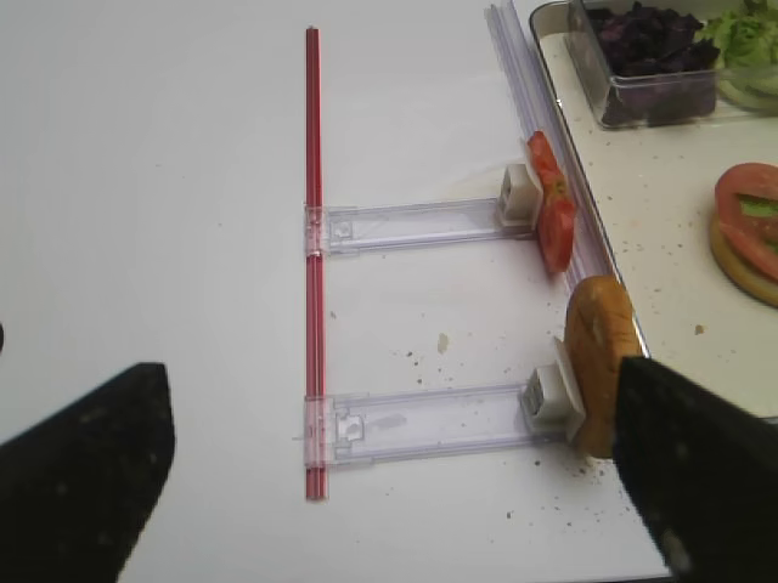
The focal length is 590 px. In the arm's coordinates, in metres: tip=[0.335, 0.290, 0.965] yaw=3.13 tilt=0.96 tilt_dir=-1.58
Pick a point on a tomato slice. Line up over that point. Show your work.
Tomato slice: at (749, 233)
Going straight down, the gripper lands at: (389, 554)
Offset right in the image ~ 0.220 m
Offset up in the image ~ 0.172 m
Image right, in the arm's axes = (cos(yaw), sin(yaw)) = (cos(3.13), sin(3.13)) = (-1.000, 0.012)
Image up, in the arm's axes = (-sin(yaw), cos(yaw)) = (-0.012, -1.000)
Move = offset right * image right + offset up * image up = 0.220 * (-1.000, 0.012) + 0.172 * (-0.012, -1.000) = (-0.222, -0.169) m
Target = tip + move = (0.335, 0.290) + (-0.222, -0.169) = (0.113, 0.121) m
Distance to move = sqrt((-0.222)**2 + (-0.169)**2) = 0.279 m
Lined up to begin with (within 0.02 m)? 0.279 >= 0.02, so no
